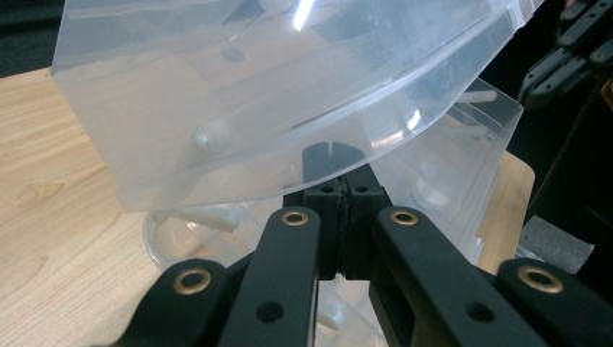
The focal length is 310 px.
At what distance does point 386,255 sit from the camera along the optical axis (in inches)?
2.86

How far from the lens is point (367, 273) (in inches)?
3.52

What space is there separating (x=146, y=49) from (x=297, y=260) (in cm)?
22.4

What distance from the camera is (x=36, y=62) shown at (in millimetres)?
1291

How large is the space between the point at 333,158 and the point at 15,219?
321mm

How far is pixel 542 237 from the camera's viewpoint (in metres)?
1.365

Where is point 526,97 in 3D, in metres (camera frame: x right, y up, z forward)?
(0.163, 0.056, 0.231)

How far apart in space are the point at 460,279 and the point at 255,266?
3.9 cm

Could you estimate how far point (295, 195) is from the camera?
98 mm

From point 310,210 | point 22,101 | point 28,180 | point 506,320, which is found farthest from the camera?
point 22,101

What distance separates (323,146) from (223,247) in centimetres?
23.5

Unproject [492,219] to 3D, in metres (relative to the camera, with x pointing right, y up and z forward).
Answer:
(0.257, -0.063, 0.432)

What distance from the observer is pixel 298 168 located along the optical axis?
9.7 cm

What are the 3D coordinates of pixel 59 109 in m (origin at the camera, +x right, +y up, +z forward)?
(-0.284, 0.075, 0.359)

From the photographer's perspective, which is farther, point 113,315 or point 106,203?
point 106,203

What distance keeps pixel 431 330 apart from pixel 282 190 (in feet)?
0.190

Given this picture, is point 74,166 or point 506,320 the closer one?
point 506,320

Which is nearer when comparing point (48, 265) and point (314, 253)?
point (314, 253)

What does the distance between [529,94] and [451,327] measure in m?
0.243

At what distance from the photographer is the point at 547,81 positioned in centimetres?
22.0

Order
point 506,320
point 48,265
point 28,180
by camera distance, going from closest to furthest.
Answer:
point 506,320 < point 48,265 < point 28,180

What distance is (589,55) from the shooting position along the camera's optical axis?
0.221m

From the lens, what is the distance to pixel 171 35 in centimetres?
22.4
